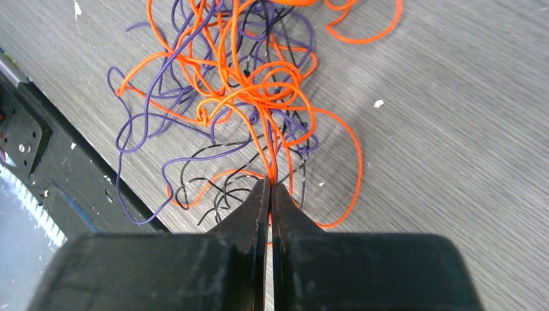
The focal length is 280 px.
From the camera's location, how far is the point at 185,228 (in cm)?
24.0

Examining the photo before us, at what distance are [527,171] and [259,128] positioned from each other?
153mm

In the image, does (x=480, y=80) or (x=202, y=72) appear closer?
(x=480, y=80)

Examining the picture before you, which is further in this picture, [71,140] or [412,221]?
[71,140]

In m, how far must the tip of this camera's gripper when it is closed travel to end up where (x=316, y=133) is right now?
0.05

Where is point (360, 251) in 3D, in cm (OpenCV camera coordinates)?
(1.0, 1.1, 3.3)

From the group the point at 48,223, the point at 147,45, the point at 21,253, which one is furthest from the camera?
the point at 21,253

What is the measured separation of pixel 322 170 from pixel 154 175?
0.15 m

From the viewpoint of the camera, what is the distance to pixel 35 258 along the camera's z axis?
0.34 meters

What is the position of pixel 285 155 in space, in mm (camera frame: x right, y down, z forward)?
(7, 0, 193)

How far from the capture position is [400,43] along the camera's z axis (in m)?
0.16

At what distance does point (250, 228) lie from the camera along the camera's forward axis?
8.4 centimetres

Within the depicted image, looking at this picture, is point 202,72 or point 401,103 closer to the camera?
point 401,103

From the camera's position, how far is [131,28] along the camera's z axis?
9.10 inches

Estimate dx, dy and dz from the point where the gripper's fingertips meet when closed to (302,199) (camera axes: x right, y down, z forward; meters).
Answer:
(0.021, 0.012, 0.042)

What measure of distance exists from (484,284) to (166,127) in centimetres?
24.3

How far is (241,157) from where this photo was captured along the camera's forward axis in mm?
208

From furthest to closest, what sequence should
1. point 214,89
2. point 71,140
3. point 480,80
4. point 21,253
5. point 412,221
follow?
point 21,253, point 71,140, point 214,89, point 412,221, point 480,80

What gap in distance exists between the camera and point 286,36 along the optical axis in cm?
18.0

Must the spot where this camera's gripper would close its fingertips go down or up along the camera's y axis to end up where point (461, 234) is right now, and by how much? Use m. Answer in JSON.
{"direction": "down", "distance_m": 0.028}

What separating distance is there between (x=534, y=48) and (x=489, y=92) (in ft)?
0.08

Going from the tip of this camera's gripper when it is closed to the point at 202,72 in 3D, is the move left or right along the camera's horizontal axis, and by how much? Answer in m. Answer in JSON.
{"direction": "left", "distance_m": 0.051}

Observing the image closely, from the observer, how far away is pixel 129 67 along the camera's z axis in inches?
9.41

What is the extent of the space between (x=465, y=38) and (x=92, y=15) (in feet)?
0.95

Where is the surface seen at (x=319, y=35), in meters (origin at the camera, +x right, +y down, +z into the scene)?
(0.027, -0.075, 0.173)

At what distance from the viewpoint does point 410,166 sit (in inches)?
6.43

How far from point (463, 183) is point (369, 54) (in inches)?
3.54
